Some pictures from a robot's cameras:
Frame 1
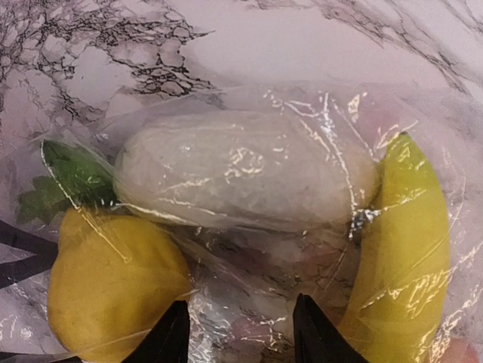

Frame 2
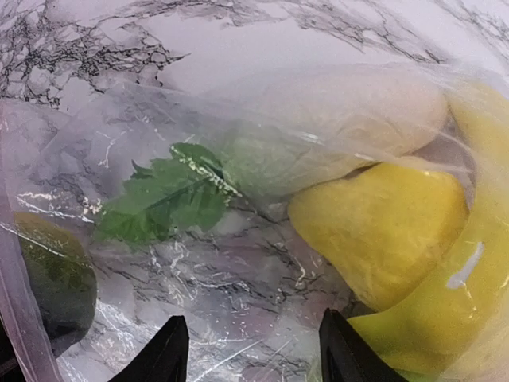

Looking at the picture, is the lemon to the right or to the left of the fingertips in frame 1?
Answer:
left
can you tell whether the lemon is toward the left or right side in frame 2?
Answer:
right
